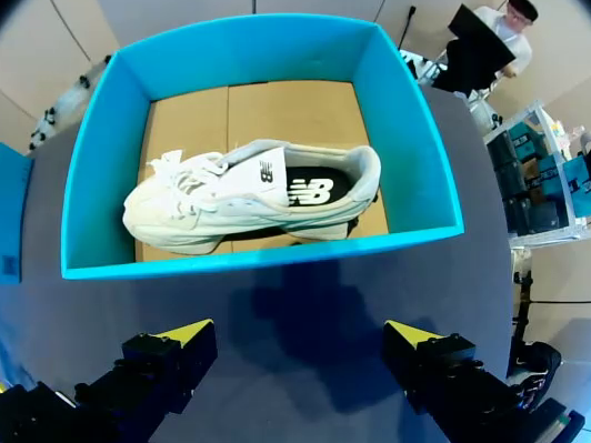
Distance from the spot at pixel (462, 260) to the spot at pixel (396, 139) in inches? A rough figure will do. Return JSON.
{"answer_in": 9}
What's the straight distance from the spot at pixel (341, 362) over to the spot at pixel (140, 195) in inches? A rough figure will do. Return JSON.
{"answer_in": 13}
Check if the spot at pixel (140, 195) is closer to camera than the spot at pixel (396, 139). Return JSON.
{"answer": true}
